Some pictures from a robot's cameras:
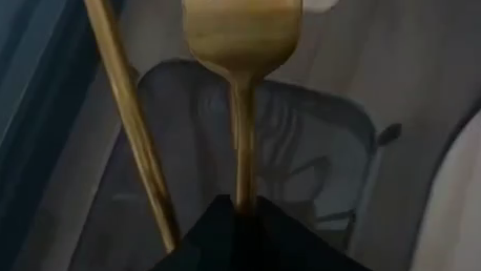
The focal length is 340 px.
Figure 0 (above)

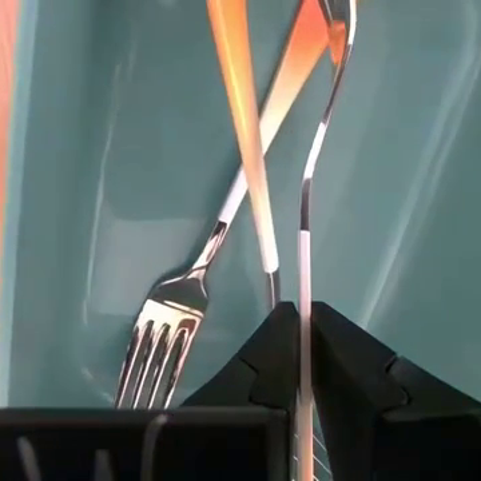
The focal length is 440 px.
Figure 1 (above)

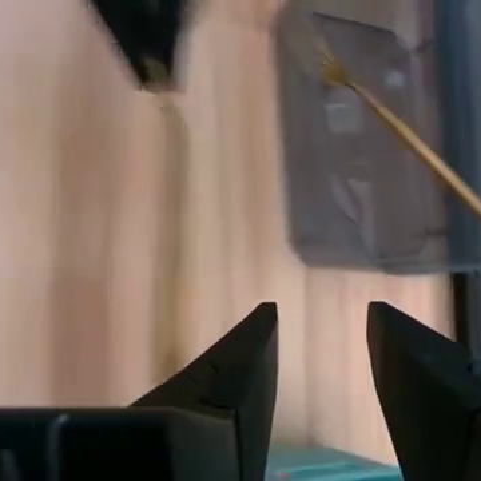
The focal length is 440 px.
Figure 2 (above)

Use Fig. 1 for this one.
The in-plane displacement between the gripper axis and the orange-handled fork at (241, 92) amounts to 17 millimeters left and 53 millimeters up.
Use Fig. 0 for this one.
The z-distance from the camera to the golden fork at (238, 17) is 81 millimeters.
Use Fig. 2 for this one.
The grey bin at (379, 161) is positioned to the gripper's right.
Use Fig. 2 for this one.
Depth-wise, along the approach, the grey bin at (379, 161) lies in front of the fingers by 223 millimeters.
